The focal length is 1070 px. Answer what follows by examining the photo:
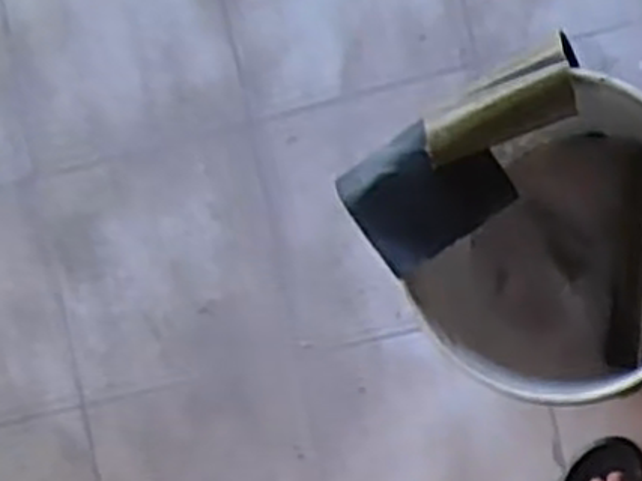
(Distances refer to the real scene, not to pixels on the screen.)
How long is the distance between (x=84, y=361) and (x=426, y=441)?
0.464 m

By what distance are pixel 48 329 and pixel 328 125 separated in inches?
18.26

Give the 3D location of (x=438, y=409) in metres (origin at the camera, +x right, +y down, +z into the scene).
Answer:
(0.138, 0.201, 1.279)

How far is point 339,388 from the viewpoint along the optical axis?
52.27 inches

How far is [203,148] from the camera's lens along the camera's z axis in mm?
1438

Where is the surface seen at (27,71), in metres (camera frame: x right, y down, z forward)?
(-0.356, -0.209, 1.544)

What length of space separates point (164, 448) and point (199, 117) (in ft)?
1.356

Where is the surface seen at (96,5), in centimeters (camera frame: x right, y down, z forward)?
(-26.6, -29.2, 151.8)

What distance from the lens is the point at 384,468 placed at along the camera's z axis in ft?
4.267

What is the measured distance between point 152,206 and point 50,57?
0.235 m

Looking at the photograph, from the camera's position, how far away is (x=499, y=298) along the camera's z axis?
3.808ft

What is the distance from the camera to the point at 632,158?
3.599 ft

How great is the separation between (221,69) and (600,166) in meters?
0.532

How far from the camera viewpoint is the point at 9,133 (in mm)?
1552

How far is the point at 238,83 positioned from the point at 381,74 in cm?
18.5

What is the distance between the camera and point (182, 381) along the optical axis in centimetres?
139.2

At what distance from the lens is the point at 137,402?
1.407 m

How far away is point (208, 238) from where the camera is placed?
4.691 feet
